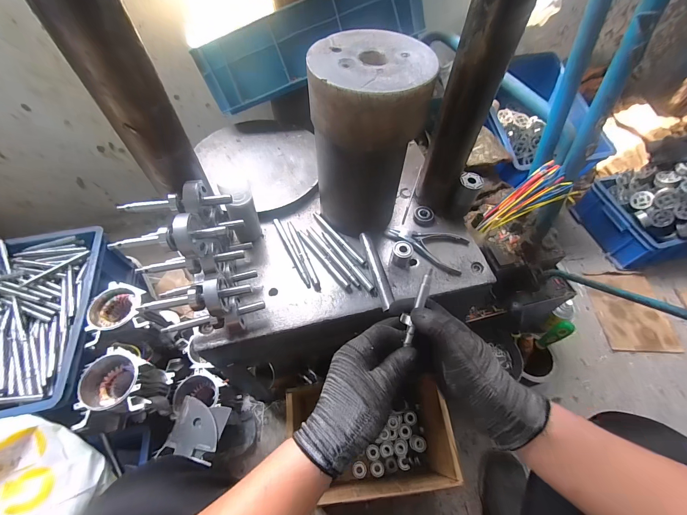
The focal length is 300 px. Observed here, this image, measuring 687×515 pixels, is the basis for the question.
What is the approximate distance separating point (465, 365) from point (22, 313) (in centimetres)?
83.2

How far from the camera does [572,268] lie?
1043 mm

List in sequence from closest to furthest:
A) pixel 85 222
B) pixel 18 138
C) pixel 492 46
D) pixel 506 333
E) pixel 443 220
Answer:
pixel 492 46 < pixel 443 220 < pixel 506 333 < pixel 18 138 < pixel 85 222

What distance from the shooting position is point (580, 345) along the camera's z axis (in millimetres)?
864

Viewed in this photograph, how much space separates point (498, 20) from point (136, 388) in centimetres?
75.1

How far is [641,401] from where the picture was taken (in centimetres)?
80.6

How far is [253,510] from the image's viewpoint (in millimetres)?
247

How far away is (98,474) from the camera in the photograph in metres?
0.52

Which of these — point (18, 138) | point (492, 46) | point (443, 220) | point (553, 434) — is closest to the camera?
point (553, 434)

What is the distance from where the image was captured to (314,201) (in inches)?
21.97

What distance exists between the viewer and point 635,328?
35.35 inches

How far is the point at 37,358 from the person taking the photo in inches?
22.06

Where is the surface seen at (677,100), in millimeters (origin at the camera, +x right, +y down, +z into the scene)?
(1305, -614, 1187)

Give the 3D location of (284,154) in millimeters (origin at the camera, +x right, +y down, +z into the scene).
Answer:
(-117, -205, 603)

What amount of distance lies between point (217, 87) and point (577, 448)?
2.424 ft

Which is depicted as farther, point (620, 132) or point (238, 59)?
point (620, 132)

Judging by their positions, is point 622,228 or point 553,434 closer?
point 553,434

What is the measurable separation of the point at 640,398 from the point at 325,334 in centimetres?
85.5

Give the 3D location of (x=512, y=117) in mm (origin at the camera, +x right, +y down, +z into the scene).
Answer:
(541, -450, 975)

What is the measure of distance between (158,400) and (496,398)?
62.3cm

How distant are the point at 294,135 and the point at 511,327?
0.63 m

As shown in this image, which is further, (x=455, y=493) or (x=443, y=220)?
(x=455, y=493)

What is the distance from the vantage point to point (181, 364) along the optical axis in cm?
71.4
